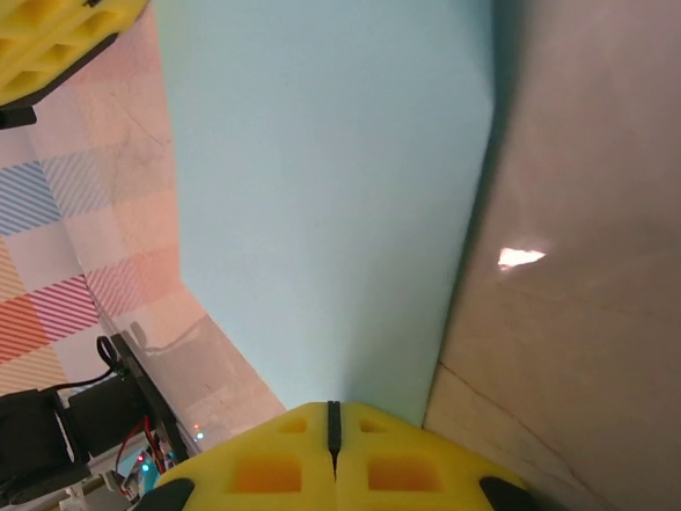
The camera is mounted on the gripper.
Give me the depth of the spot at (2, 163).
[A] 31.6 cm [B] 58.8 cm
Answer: [B]
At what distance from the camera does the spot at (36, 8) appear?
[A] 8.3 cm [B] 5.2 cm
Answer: [A]
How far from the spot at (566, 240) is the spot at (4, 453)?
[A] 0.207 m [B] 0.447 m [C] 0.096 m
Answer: [B]
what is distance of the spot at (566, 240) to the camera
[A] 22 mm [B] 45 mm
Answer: [B]
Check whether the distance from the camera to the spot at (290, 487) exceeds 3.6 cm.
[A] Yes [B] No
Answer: [A]
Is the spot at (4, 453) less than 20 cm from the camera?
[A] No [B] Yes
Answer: [A]
